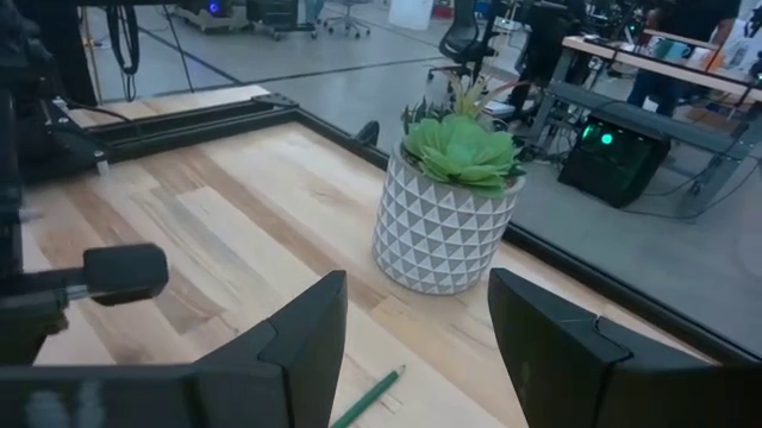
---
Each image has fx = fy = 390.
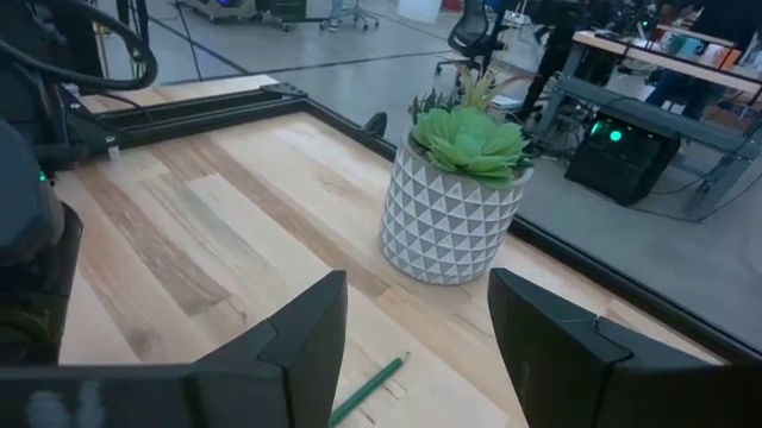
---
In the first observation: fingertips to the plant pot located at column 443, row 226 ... 24 centimeters
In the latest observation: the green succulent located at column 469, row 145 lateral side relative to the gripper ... right
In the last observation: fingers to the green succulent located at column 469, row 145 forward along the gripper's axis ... 23 centimeters
